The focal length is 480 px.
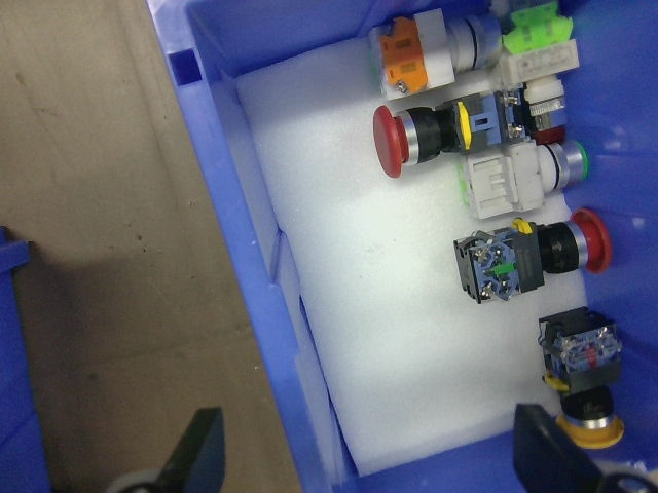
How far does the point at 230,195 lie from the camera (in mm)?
168

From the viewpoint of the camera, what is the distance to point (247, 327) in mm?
318

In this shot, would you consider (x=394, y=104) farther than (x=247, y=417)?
No

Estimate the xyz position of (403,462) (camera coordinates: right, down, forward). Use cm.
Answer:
(4.7, 14.5, 31.8)

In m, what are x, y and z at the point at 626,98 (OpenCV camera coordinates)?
(0.135, -0.068, 0.218)

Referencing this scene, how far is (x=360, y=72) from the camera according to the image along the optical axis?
26.5cm

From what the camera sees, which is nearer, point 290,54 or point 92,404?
point 290,54

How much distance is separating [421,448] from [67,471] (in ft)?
0.800

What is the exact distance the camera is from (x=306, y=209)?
27.9cm

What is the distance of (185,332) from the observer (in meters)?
0.316

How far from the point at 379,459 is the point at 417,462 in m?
0.026

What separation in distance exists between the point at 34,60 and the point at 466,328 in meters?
0.308

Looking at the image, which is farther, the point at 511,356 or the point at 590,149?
the point at 511,356

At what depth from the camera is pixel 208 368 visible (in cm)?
32.1

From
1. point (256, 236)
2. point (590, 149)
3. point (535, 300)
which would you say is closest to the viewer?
point (256, 236)

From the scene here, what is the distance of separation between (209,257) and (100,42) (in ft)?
0.467

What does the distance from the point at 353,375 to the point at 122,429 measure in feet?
0.539

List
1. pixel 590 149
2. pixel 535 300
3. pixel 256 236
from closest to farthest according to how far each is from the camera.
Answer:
1. pixel 256 236
2. pixel 590 149
3. pixel 535 300

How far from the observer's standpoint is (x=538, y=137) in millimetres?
254

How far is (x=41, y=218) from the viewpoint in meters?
0.295

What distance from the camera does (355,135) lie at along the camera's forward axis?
27.2 cm

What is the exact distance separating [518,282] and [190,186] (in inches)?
8.03

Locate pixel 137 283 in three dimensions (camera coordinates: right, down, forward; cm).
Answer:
(-12.7, 2.5, 30.7)
